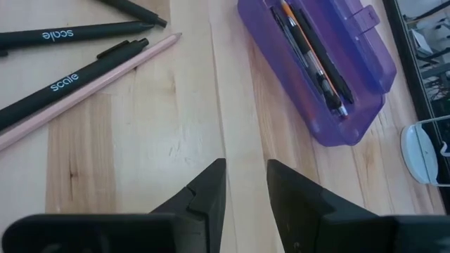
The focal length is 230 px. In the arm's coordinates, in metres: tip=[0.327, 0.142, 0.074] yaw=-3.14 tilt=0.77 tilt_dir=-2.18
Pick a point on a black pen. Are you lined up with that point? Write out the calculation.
Black pen: pixel (124, 51)
Where the gripper would land if lowered straight down: (183, 174)
Error right in the image ≈ -0.056 m
Error up in the image ≈ 0.095 m
Image right, in the arm's axes = (cos(yaw), sin(yaw)) = (cos(-3.14), sin(-3.14)) = (-1.000, -0.002)
Image up, in the arm's axes = (-sin(yaw), cos(yaw)) = (0.002, -1.000)
Move = error right * image right + error up * image up = -0.056 * (-1.000, -0.002) + 0.095 * (0.002, -1.000) = (0.056, -0.095) m
New position = tip + move = (0.327, 0.142) + (0.056, -0.095) = (0.383, 0.047) m
Length of the move = sqrt(0.056^2 + (-0.095)^2) = 0.110 m
Lined up (within 0.02 m)? 0.110 >= 0.02, so no
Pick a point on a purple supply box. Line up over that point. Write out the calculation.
Purple supply box: pixel (342, 22)
Where the gripper would land if lowered straight down: (183, 174)
Error right in the image ≈ 0.208 m
Error up in the image ≈ 0.211 m
Image right, in the arm's axes = (cos(yaw), sin(yaw)) = (cos(-3.14), sin(-3.14)) = (-1.000, -0.002)
Image up, in the arm's axes = (-sin(yaw), cos(yaw)) = (0.002, -1.000)
Move = error right * image right + error up * image up = 0.208 * (-1.000, -0.002) + 0.211 * (0.002, -1.000) = (-0.208, -0.211) m
New position = tip + move = (0.327, 0.142) + (-0.208, -0.211) = (0.119, -0.069) m
Length of the move = sqrt((-0.208)^2 + (-0.211)^2) = 0.296 m
Lined up before moving (within 0.02 m)? 0.296 >= 0.02, so no
